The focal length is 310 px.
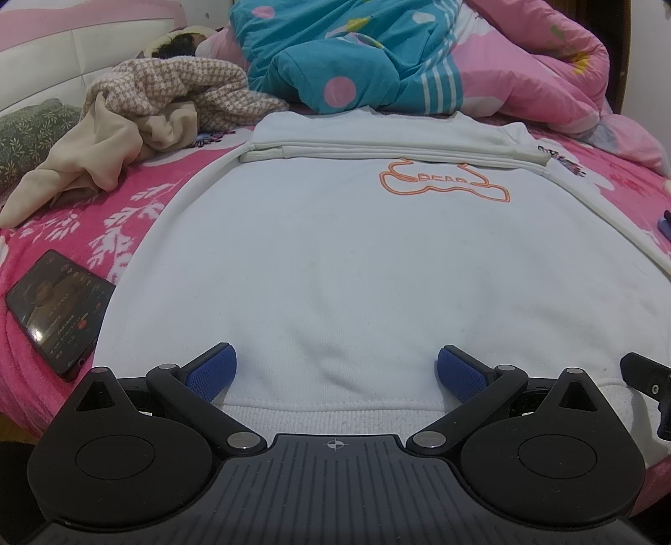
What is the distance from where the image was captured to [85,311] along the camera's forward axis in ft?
0.505

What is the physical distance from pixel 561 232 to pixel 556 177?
157mm

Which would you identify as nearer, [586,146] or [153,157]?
[153,157]

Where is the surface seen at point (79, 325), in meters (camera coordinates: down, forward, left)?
(0.032, 0.145, 0.162)

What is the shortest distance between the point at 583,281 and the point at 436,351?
0.454 feet

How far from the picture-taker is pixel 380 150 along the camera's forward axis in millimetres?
343

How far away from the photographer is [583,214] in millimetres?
256

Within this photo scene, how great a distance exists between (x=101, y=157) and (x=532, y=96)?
72.5 centimetres

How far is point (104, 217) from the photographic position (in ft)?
0.827

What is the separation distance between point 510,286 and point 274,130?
35.4cm

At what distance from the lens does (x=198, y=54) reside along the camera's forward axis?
652mm

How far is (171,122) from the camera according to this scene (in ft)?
1.275

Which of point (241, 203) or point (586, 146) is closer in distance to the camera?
point (241, 203)

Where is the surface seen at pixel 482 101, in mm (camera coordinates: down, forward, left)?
(-333, 487, -278)

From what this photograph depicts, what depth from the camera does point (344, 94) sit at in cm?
48.4

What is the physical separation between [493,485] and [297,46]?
2.027 feet

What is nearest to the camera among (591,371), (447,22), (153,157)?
(591,371)

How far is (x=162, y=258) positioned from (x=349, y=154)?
23.7 cm

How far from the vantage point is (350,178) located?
292mm

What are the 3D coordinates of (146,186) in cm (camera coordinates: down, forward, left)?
(-10.3, 30.3, 22.0)

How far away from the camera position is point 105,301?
16.1 centimetres

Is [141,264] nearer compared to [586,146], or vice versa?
[141,264]

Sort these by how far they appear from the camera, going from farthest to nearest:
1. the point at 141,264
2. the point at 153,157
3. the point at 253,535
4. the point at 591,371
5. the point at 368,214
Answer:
1. the point at 153,157
2. the point at 368,214
3. the point at 141,264
4. the point at 591,371
5. the point at 253,535
